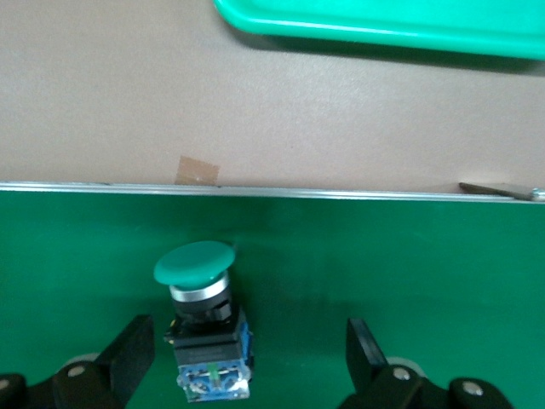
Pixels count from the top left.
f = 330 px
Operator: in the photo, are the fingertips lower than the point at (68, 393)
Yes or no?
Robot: No.
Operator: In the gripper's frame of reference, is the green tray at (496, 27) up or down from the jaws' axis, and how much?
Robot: Up 17.0 centimeters.
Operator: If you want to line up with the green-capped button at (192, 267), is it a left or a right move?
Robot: Left.
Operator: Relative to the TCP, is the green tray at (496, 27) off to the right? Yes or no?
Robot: Yes.
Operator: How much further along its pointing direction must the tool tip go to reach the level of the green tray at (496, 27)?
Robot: 6.9 centimeters.
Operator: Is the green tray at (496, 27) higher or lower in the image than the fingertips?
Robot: Higher.
